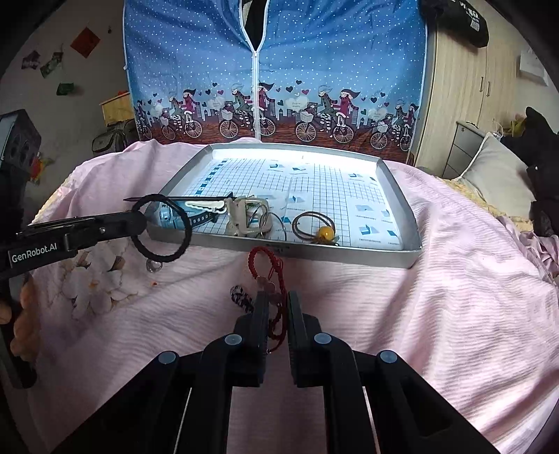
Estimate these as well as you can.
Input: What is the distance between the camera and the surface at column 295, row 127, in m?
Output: Approximately 0.874 meters.
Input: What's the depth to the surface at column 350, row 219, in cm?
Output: Approximately 28.0 centimeters.
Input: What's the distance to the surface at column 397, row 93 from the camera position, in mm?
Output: Approximately 669 millimeters.
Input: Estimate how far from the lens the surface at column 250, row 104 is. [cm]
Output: Approximately 81.6 centimeters.
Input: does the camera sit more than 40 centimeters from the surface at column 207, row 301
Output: No.
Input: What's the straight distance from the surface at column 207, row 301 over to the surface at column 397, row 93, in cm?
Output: Approximately 106.0 centimeters.
